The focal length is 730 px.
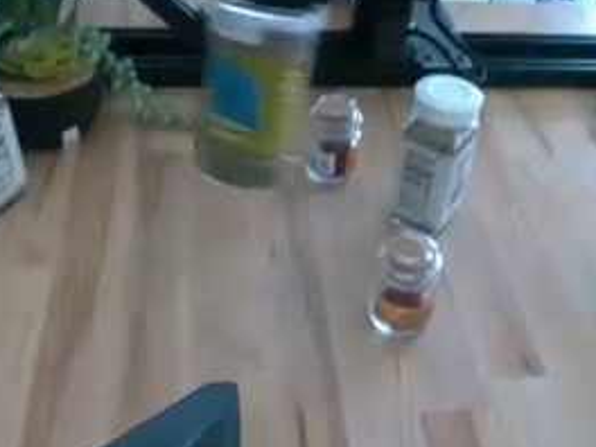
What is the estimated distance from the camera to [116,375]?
17.15 inches

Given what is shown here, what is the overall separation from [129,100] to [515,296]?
0.368 m

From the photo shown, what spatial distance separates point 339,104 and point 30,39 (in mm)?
231

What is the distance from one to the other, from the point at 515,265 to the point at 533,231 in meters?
0.044

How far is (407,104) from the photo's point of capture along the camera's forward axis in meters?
0.675

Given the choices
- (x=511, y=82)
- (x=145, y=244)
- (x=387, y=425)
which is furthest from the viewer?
(x=511, y=82)

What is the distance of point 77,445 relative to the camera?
39.9 cm

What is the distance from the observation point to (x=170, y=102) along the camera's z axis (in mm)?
649

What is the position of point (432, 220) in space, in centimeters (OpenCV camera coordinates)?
(9.8, -0.2, 52.8)

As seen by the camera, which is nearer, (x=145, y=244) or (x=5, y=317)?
(x=5, y=317)

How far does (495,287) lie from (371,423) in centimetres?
14.7

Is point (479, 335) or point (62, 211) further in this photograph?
point (62, 211)

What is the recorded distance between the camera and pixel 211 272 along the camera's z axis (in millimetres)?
503

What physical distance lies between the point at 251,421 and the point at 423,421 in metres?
0.099

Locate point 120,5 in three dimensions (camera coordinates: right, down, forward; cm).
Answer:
(-17.2, -21.3, 76.2)

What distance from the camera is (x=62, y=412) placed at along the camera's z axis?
0.415 metres

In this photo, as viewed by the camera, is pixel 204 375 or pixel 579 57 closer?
pixel 204 375

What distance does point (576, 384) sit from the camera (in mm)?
437

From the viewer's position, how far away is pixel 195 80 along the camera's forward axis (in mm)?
683

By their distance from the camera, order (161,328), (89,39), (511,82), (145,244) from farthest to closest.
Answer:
1. (511,82)
2. (89,39)
3. (145,244)
4. (161,328)

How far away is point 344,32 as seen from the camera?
702 mm

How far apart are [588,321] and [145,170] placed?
0.348 meters

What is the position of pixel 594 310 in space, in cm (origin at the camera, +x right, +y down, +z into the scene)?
(20.5, 6.0, 48.7)
